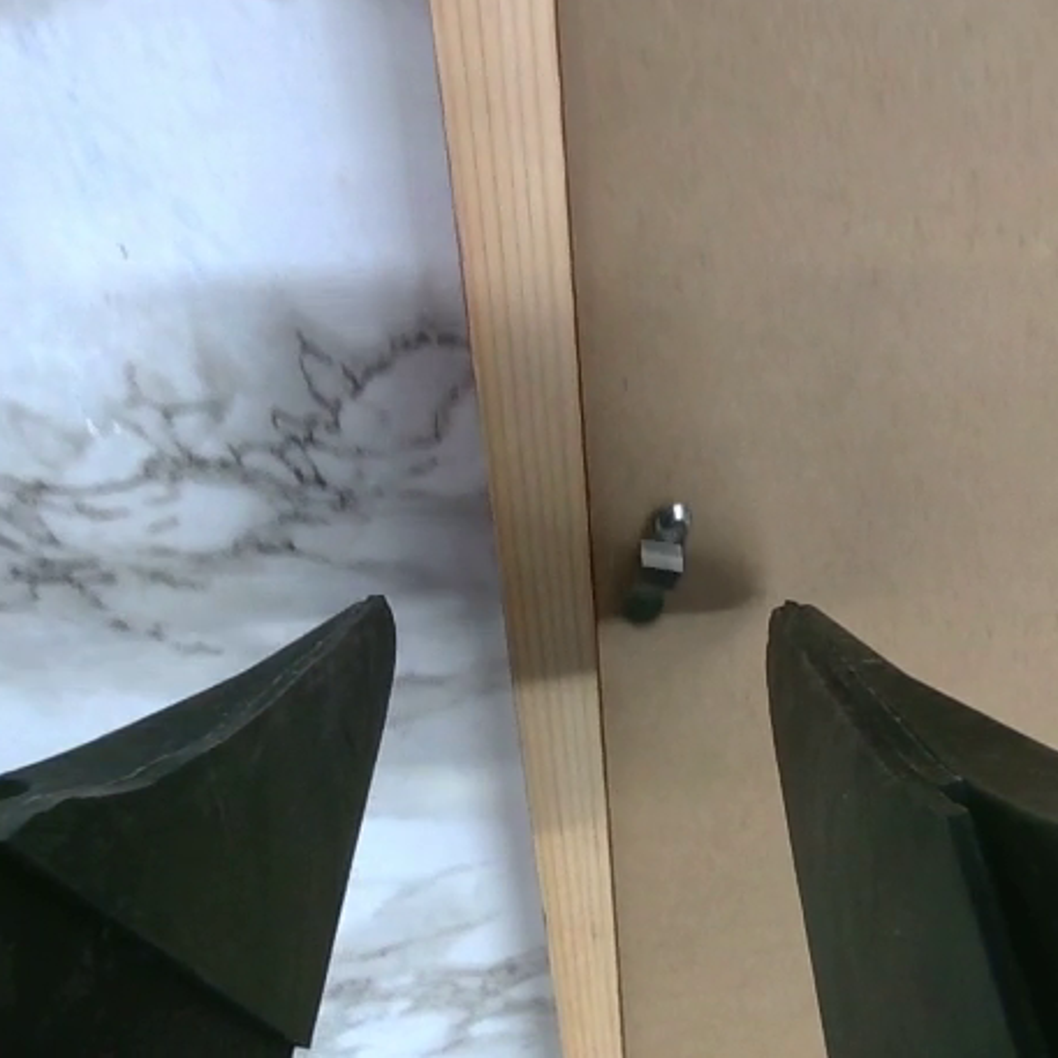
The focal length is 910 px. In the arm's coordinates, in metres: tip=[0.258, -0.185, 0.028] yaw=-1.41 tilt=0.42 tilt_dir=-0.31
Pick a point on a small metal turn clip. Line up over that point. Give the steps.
Small metal turn clip: pixel (660, 547)
Spot straight below the gripper: (585, 627)
Error right in the picture: about 0.014 m
Error up in the picture: about 0.008 m
Picture right, in the arm's axes = (cos(yaw), sin(yaw)) = (cos(-1.41), sin(-1.41)) = (0.160, -0.987)
Picture up, in the arm's axes = (-sin(yaw), cos(yaw)) = (0.987, 0.160)
Move = error right * picture right + error up * picture up = 0.014 * (0.160, -0.987) + 0.008 * (0.987, 0.160) = (0.010, -0.013) m
Target = tip + move = (0.258, -0.185) + (0.010, -0.013) = (0.268, -0.198) m
Distance to move = sqrt(0.010^2 + (-0.013)^2) = 0.016 m
Lined up before the move (within 0.02 m)? 0.016 < 0.02, so yes
